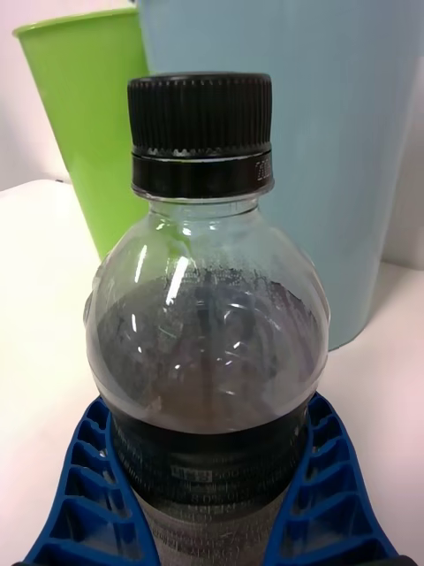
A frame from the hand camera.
The spot at pixel <204, 337> — depth? Round it. Tell me briefly.
Estimated at 8 cm.
For the spot at pixel <113, 173> and the spot at pixel <17, 529>, how much farther from the camera is the first? Round it. Tell me briefly.
Estimated 12 cm.
Is the spot at pixel <208, 434> or the spot at pixel <337, 286> the nearer one? Answer in a sentence.
I'd say the spot at pixel <208, 434>.
How far does the spot at pixel <376, 264> lie from the point of view of this shot? Round it. Tell me briefly.
Looks like 24 cm.
How far off is the spot at pixel <14, 532> from whoever took this picture? Round it. Tell me briefly.
18 cm.
